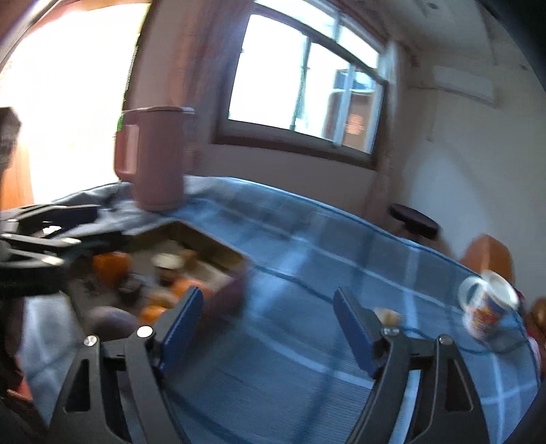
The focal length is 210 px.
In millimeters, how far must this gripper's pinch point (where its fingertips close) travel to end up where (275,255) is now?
207

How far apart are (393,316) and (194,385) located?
22.5cm

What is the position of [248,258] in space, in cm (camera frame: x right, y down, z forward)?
(-2.1, 2.9, 24.0)

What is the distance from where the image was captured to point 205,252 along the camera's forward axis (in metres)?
0.29

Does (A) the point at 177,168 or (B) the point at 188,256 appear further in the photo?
(A) the point at 177,168

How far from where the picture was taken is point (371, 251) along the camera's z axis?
1.156 feet

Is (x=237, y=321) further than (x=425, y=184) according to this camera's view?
No

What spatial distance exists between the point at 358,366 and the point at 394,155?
8.784ft

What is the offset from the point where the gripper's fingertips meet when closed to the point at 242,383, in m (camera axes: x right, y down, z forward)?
(-0.022, 0.091, 0.015)

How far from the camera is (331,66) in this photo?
51.26 inches

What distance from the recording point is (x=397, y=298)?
0.907 ft

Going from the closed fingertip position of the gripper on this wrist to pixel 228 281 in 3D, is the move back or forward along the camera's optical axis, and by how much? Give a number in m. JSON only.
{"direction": "forward", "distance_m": 0.065}

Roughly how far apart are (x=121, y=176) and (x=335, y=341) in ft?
1.67

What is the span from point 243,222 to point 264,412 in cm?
33.4

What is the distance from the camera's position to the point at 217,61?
76.5 cm

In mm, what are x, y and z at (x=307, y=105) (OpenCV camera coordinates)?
(329, -1014, 1411)

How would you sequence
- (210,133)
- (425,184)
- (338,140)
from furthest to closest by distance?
1. (425,184)
2. (338,140)
3. (210,133)

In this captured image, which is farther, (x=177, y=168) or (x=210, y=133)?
(x=210, y=133)

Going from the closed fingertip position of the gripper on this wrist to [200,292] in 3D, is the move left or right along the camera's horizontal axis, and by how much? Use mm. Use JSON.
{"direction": "left", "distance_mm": 37}

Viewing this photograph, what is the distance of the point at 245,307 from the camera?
0.23 m

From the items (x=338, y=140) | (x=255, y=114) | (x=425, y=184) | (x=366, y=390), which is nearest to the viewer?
(x=366, y=390)

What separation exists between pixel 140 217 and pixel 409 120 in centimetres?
279.3

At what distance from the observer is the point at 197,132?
101.2cm

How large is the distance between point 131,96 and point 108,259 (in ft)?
3.46

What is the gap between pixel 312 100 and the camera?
1.41 meters

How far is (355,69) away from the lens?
4.489 feet

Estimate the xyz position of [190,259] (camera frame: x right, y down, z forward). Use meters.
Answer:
(-0.098, 0.032, 0.256)
